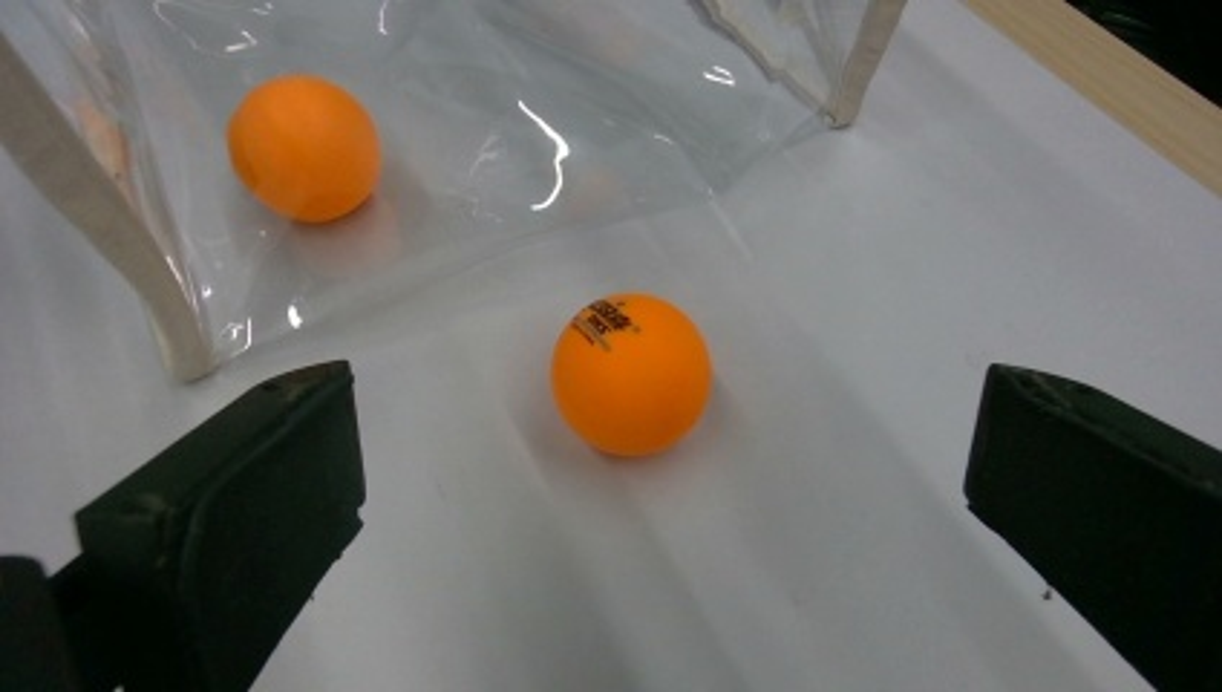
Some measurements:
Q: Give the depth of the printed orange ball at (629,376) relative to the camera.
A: Its depth is about 14.0 cm.
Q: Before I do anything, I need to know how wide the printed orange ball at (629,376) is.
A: Approximately 3.8 cm.
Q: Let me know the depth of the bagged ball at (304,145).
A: The bagged ball at (304,145) sits about 16.7 cm away.
